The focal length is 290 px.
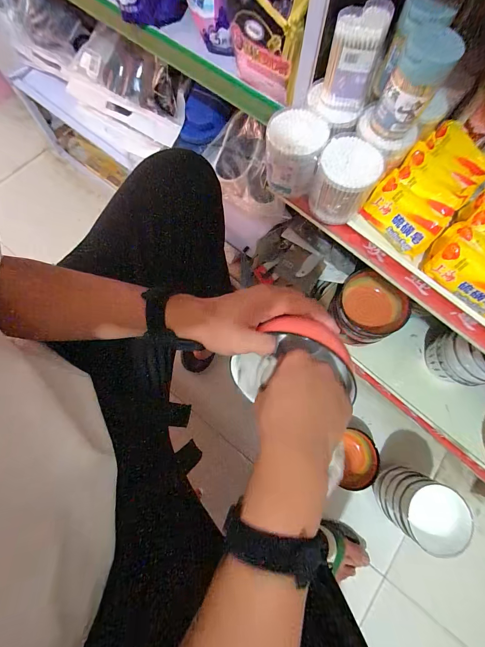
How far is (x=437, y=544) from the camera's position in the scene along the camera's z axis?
0.58m

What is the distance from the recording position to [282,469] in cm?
22.8

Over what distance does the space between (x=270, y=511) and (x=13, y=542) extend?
0.20 metres

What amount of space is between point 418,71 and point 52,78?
910 mm

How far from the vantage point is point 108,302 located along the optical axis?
324 mm

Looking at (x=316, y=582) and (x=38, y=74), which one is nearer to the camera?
(x=316, y=582)

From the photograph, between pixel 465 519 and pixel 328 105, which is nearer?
pixel 328 105

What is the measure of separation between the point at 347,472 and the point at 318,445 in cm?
58.5

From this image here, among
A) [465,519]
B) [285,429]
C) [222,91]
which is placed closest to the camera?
[285,429]

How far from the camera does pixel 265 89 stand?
1.397ft

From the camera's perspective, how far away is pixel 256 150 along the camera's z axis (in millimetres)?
626

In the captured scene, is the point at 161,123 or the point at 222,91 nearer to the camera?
the point at 222,91

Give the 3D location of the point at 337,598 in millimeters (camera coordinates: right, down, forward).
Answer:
(145, 419, 462)

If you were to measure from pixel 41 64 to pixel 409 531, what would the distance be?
1.40 metres

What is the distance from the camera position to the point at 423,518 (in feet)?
1.97

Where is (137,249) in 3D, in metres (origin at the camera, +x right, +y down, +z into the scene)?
(-0.164, -0.118, 0.458)

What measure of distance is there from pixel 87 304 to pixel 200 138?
538 mm

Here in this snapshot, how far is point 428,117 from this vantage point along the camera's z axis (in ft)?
1.15

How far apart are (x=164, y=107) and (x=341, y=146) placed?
52.6 cm

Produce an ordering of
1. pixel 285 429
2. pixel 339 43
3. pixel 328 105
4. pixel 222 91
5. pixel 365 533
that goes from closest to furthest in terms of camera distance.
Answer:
1. pixel 285 429
2. pixel 339 43
3. pixel 328 105
4. pixel 222 91
5. pixel 365 533

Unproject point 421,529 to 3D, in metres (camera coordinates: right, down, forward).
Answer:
(0.364, 0.418, 0.605)

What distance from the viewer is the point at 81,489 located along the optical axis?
0.934 feet

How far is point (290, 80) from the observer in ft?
1.26
